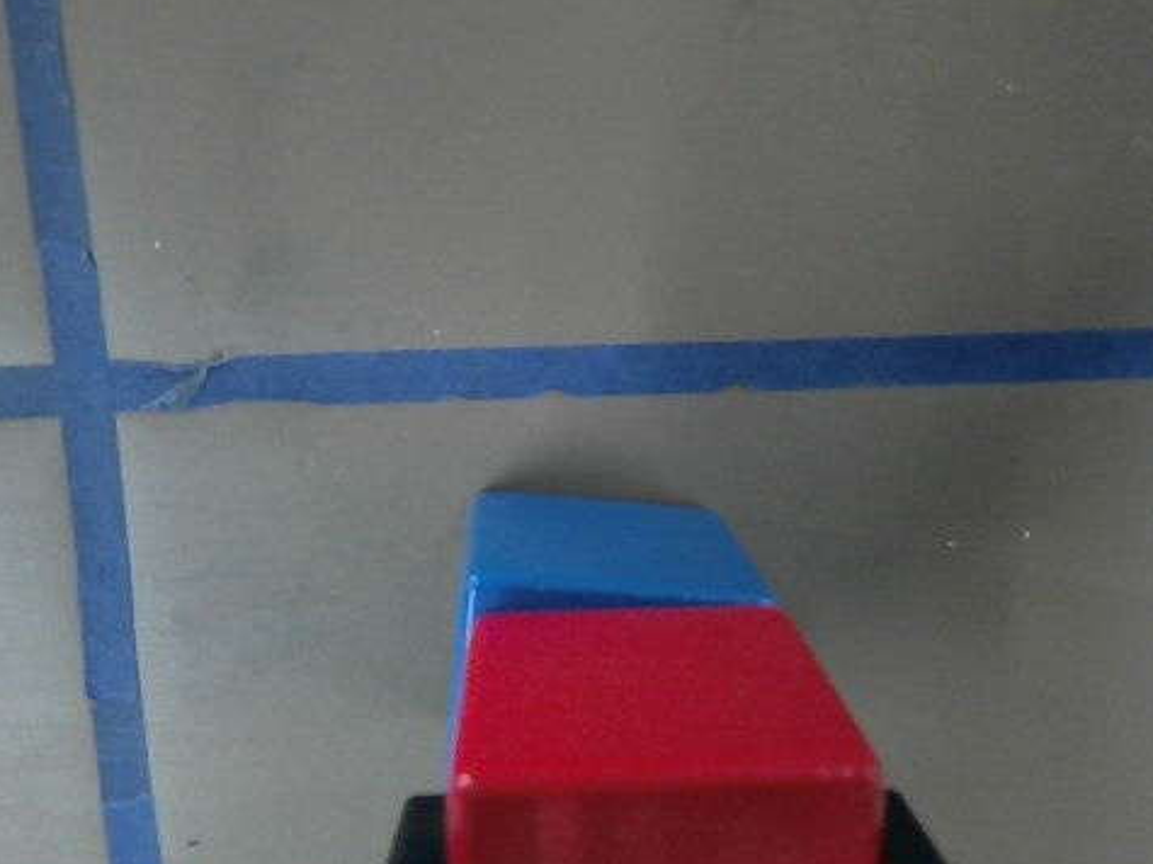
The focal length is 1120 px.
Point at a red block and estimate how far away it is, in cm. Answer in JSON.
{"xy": [663, 821], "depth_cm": 12.5}
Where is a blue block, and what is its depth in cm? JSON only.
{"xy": [544, 554], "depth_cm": 18.4}
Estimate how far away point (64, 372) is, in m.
0.207
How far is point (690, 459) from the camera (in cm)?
21.8
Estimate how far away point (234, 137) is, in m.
0.199
